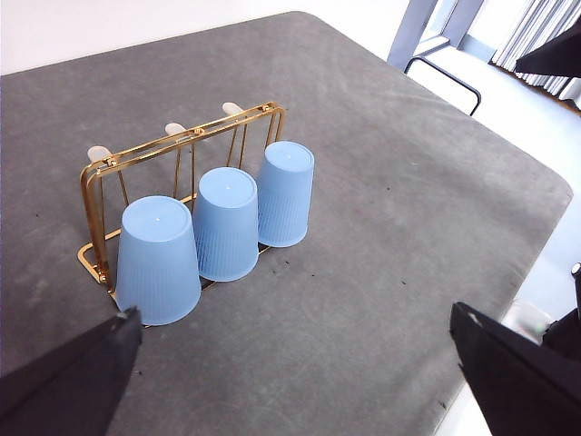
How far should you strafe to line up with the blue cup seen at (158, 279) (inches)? left 4.9
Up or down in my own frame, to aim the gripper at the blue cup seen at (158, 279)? down
